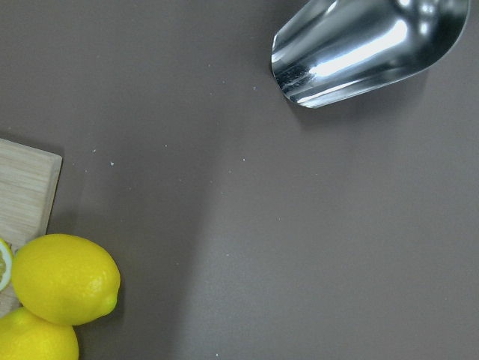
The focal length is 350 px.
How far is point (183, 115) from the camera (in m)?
0.308
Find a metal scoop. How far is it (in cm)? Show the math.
Location: (367, 49)
Edges: (271, 54), (445, 54)
Size in the image = 445 − 271 = 174 px
Physical size ≈ 13.2 cm
Depth = focal length × physical size / size in the image = 350 × 13.2 / 174 = 26.6 cm
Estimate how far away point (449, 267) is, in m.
0.306
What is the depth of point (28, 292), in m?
0.266
